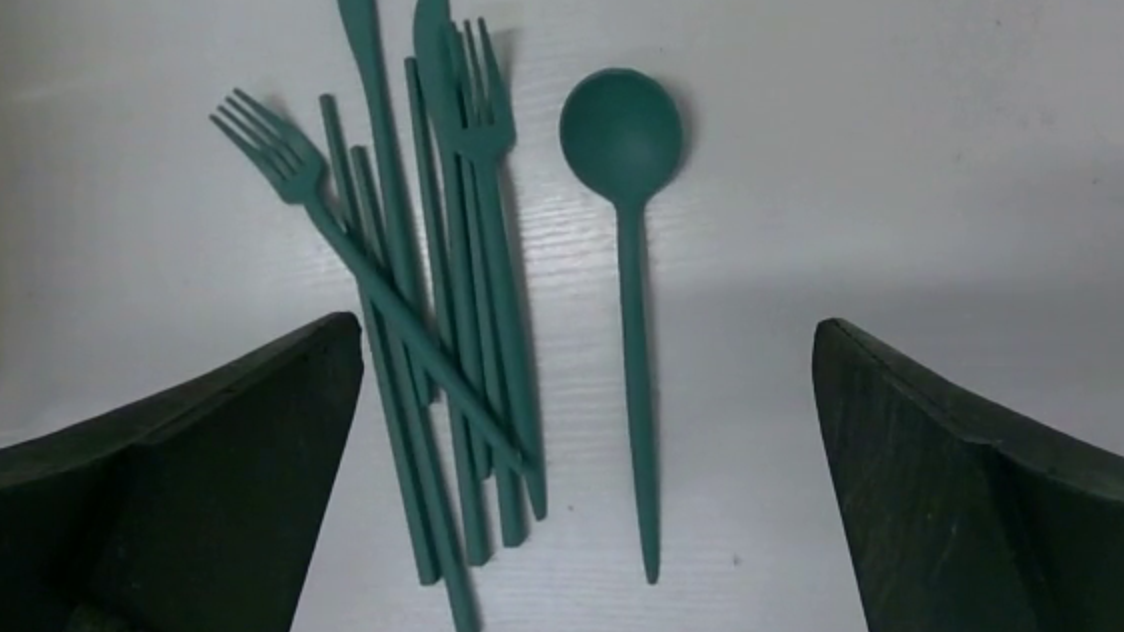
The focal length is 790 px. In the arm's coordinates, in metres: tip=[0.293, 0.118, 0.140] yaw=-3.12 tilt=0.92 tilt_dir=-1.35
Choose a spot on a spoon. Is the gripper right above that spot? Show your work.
Spoon: pixel (621, 121)
Spot straight below the gripper: (691, 297)
Error right in the image ≈ -0.022 m
Error up in the image ≈ 0.059 m
Image right, in the arm's axes = (cos(yaw), sin(yaw)) = (cos(-3.12), sin(-3.12)) = (-1.000, -0.022)
Image up, in the arm's axes = (-sin(yaw), cos(yaw)) = (0.022, -1.000)
Move = error right × image right + error up × image up = -0.022 × (-1.000, -0.022) + 0.059 × (0.022, -1.000) = (0.023, -0.059) m
New position = tip + move = (0.293, 0.118) + (0.023, -0.059) = (0.316, 0.059) m
Distance to move = √(0.023² + (-0.059)²) = 0.063 m
Lined up (within 0.02 m)? 0.063 ≥ 0.02, so no
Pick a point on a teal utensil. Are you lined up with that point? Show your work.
Teal utensil: pixel (273, 145)
Spot straight below the gripper: (691, 297)
Error right in the image ≈ -0.162 m
Error up in the image ≈ 0.057 m
Image right, in the arm's axes = (cos(yaw), sin(yaw)) = (cos(-3.12), sin(-3.12)) = (-1.000, -0.022)
Image up, in the arm's axes = (-sin(yaw), cos(yaw)) = (0.022, -1.000)
Move = error right × image right + error up × image up = -0.162 × (-1.000, -0.022) + 0.057 × (0.022, -1.000) = (0.163, -0.053) m
New position = tip + move = (0.293, 0.118) + (0.163, -0.053) = (0.456, 0.065) m
Distance to move = √(0.163² + (-0.053)²) = 0.171 m
Lined up (within 0.02 m)? 0.171 ≥ 0.02, so no
